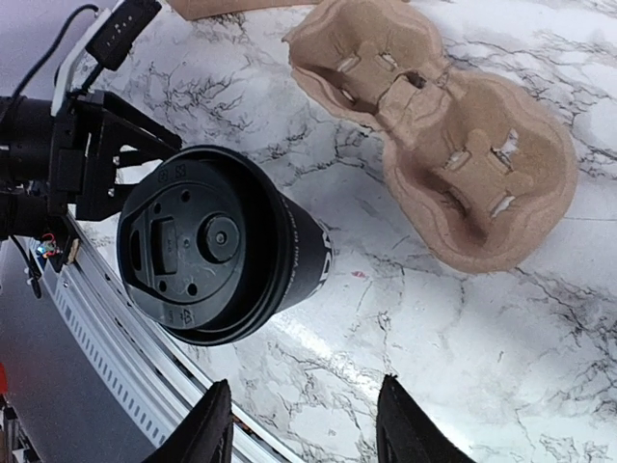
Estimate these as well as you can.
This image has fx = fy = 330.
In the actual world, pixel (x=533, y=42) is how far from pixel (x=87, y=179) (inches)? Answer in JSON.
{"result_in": 12.9}

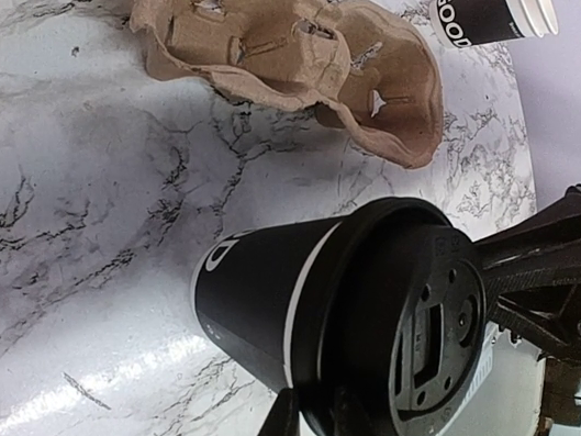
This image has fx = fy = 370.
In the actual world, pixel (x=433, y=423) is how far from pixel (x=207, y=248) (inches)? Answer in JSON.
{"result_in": 5.2}

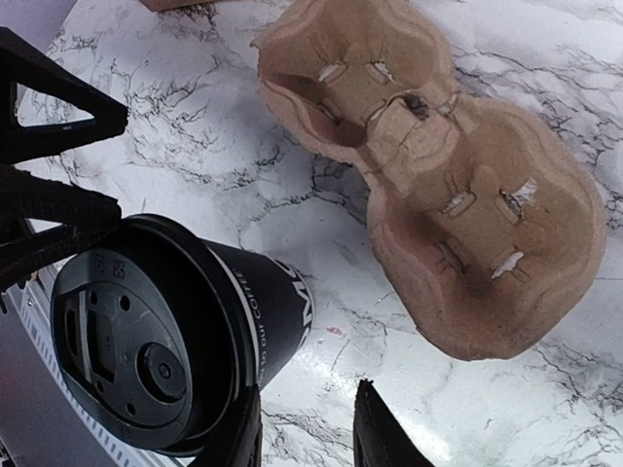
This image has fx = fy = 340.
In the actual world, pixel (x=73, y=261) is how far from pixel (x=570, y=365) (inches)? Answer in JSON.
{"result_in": 9.8}

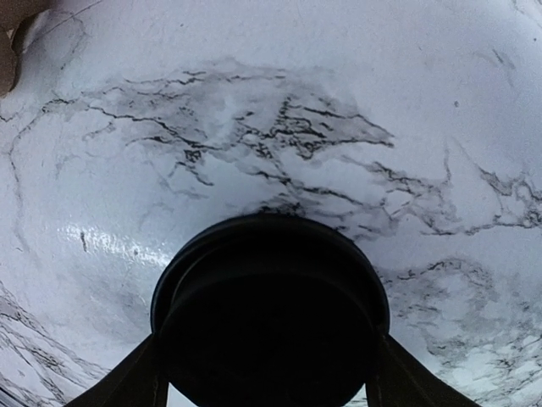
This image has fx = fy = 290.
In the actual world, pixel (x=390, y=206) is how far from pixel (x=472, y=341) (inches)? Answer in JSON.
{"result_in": 3.3}

